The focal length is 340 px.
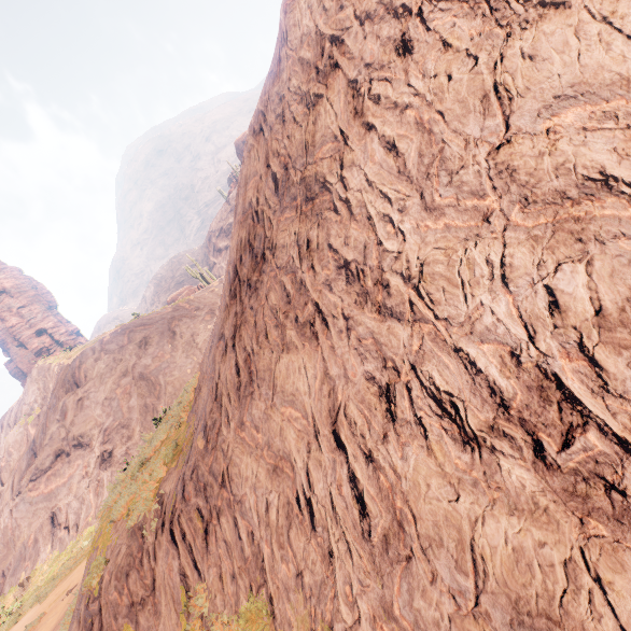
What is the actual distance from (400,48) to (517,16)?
1376 mm

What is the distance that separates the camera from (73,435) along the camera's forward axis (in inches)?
874

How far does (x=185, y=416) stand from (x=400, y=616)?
714cm

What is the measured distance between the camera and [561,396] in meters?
2.45

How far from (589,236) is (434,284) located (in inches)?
49.5

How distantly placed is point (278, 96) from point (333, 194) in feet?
11.7

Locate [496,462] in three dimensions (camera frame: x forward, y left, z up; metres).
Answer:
(2.67, -1.42, -1.15)

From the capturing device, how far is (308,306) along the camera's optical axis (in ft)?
16.3

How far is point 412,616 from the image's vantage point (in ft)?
9.31

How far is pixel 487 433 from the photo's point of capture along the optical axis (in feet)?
9.08

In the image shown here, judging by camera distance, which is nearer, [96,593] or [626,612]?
[626,612]

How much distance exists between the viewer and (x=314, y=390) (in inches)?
178

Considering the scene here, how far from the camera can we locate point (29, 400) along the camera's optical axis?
30.5 meters

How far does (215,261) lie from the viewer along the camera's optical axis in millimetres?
58096

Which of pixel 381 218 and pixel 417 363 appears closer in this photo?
pixel 417 363

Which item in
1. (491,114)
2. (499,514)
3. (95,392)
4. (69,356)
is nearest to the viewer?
(499,514)

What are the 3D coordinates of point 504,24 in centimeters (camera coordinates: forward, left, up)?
(315, -172, 265)

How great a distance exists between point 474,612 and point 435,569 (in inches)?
14.2

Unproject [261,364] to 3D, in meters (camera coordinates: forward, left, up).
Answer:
(5.72, 0.90, -0.82)

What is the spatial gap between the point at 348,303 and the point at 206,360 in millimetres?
6176

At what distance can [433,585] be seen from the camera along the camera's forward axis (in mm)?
2787

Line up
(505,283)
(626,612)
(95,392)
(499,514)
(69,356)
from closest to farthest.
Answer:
1. (626,612)
2. (499,514)
3. (505,283)
4. (95,392)
5. (69,356)

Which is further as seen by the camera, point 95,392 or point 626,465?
point 95,392
